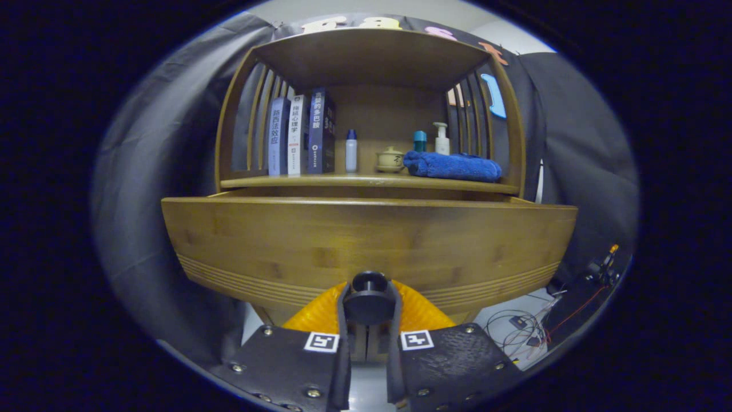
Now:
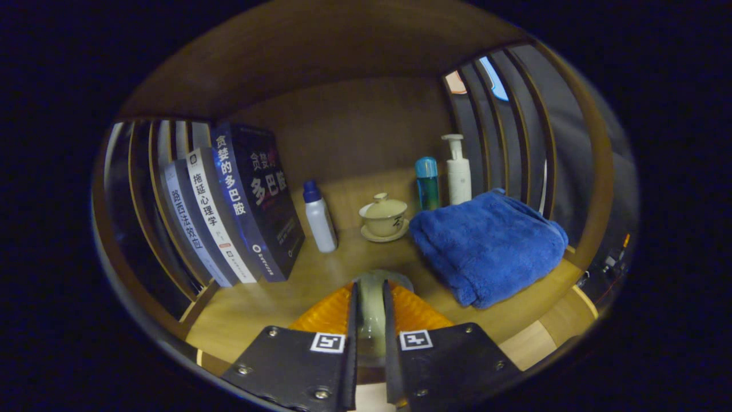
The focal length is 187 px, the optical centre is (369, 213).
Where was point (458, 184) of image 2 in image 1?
[440, 150]
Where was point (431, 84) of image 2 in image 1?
[437, 96]
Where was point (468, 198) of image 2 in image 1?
hidden
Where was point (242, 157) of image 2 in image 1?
[325, 105]
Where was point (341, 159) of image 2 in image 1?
[372, 128]
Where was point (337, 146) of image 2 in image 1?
[371, 120]
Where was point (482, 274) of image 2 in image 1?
[426, 154]
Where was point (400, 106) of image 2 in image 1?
[414, 106]
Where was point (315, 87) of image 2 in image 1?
[368, 86]
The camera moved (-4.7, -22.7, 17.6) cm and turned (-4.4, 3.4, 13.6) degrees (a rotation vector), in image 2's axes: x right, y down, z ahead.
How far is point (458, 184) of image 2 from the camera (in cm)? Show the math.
In image 1: (440, 150)
Lens distortion: too large to triangulate
Depth ≈ 31.4 cm
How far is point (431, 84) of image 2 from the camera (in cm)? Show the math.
In image 1: (437, 96)
Lens distortion: too large to triangulate
Depth ≈ 30.5 cm
